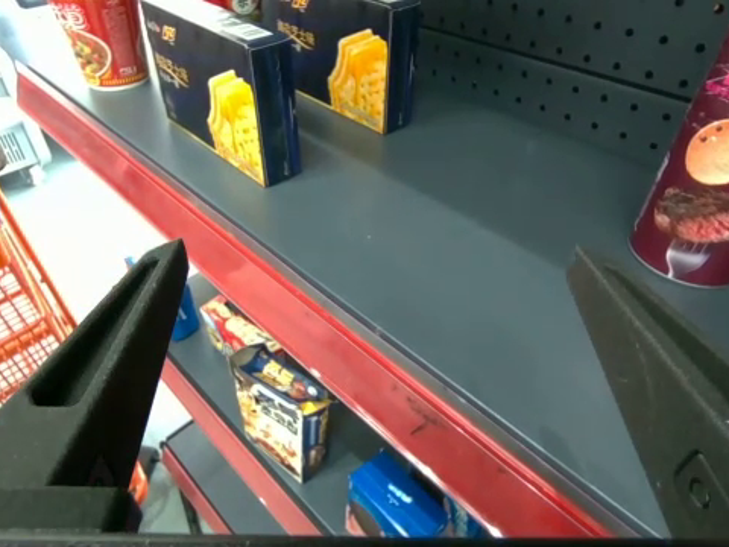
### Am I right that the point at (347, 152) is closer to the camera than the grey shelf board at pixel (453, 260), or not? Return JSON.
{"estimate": false}

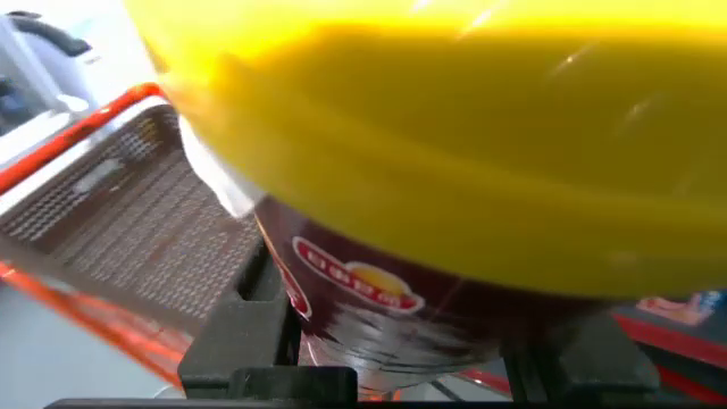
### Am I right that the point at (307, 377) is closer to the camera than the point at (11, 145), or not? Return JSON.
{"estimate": true}

